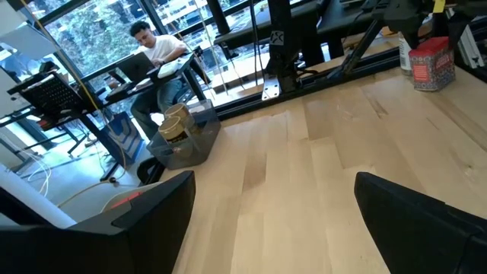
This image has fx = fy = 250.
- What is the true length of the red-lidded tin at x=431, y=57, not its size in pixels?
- 101 mm
